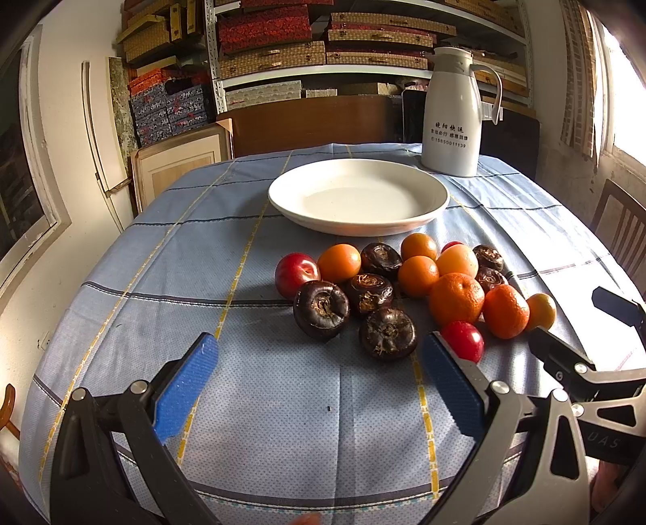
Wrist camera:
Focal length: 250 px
the surface at <474, 428> camera depth: 2.2 inches
sensor-to-surface at <121, 272> distance: 10.8 inches
the surface at <159, 177> depth from viewpoint: 43.5 inches
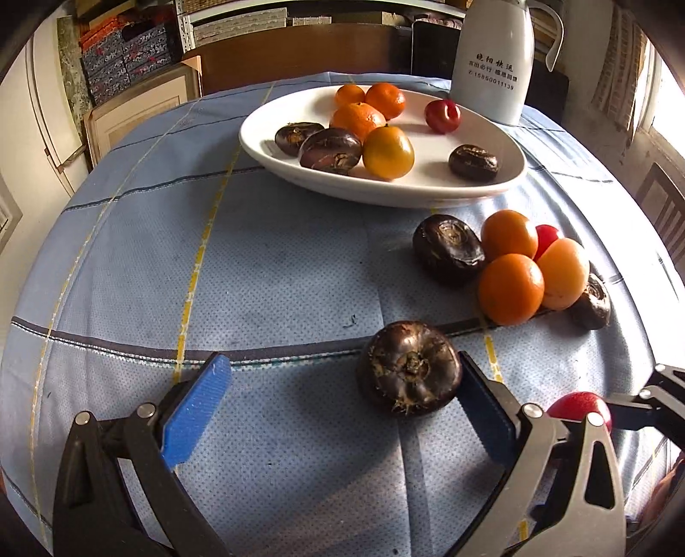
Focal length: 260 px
the surface at <306, 417> camera depth: 3.9 inches
sensor-to-surface at <460, 196> distance: 5.0 inches
the surface at <194, 115> depth from viewpoint: 13.1 inches
